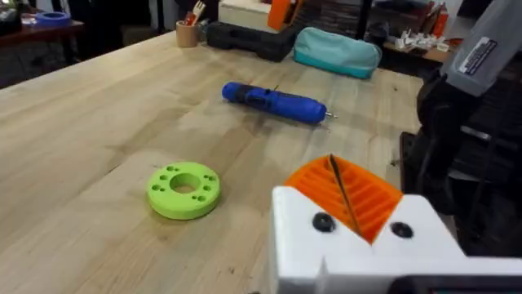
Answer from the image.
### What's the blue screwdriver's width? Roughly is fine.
2 inches wide.

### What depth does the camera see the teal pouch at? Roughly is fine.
32 inches or so.

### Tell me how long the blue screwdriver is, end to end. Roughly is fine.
I'd put the blue screwdriver at 8 inches.

